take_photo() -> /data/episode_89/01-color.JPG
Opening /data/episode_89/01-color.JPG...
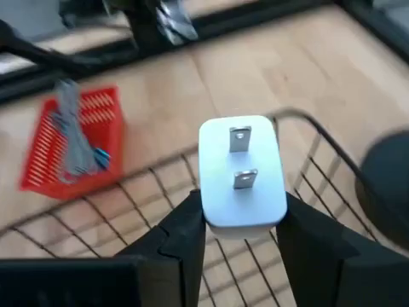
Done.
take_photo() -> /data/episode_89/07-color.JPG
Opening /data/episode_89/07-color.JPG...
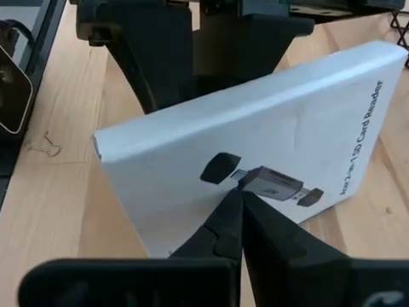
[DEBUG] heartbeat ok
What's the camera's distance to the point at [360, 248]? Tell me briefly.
144 mm, roughly.
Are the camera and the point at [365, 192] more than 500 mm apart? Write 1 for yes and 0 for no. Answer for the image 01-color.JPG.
0
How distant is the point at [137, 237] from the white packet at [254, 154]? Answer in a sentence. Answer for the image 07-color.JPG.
I'd say 86 mm.
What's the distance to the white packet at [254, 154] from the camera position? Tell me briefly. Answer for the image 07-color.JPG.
91 mm, roughly.
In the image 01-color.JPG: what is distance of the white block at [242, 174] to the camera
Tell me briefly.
Maybe 83 mm.
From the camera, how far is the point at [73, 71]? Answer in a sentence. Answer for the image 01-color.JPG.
Its depth is about 479 mm.
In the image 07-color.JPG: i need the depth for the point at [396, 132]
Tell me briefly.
Approximately 184 mm.
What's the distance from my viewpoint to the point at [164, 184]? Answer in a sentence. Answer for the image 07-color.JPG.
I'd say 83 mm.
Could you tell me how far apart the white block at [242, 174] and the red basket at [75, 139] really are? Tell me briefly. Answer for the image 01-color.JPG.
Around 297 mm.
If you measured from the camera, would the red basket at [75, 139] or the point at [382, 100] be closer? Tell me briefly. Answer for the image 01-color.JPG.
The red basket at [75, 139], by the look of it.
